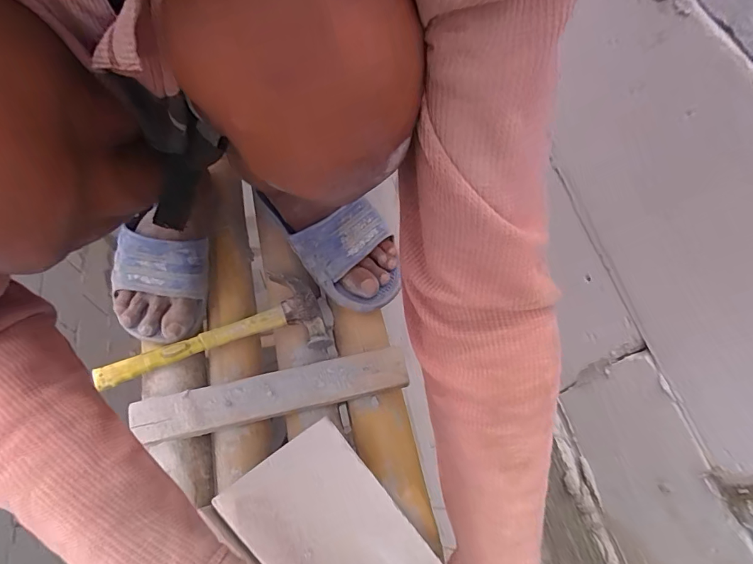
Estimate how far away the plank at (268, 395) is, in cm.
45.8
